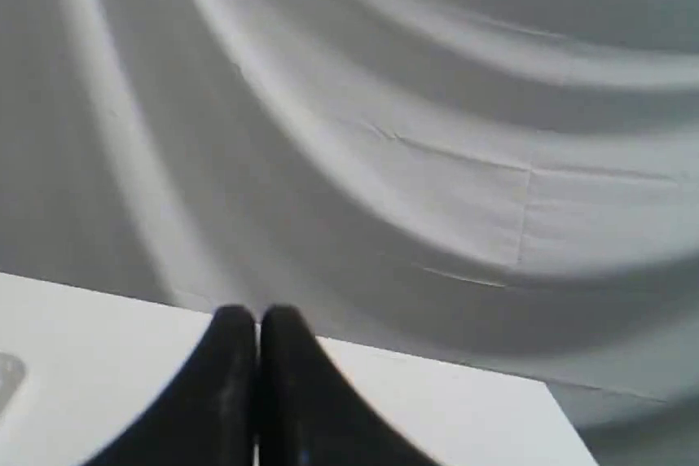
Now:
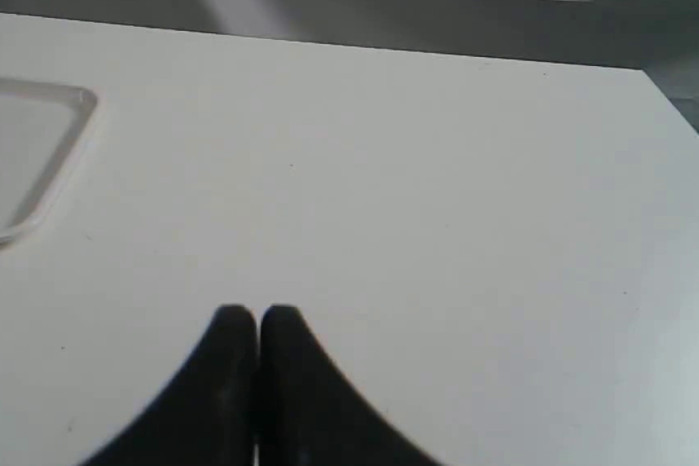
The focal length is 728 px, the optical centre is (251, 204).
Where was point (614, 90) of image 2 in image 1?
[525, 386]
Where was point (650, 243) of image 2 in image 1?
out of view
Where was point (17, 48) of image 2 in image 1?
out of view
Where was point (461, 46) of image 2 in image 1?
[387, 319]
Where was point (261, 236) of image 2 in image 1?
out of view
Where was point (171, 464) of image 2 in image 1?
on the gripper
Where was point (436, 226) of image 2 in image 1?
out of view
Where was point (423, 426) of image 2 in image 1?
out of view
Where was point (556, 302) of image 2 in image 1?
out of view
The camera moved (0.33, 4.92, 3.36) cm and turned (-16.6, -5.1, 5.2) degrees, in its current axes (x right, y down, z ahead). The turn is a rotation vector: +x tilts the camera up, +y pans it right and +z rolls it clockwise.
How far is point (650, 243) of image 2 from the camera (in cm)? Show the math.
Match in image 1: out of view, so can't triangulate
Depth ≈ 48.9 cm
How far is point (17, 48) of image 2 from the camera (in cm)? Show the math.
Match in image 1: out of view, so can't triangulate
Depth ≈ 63.6 cm
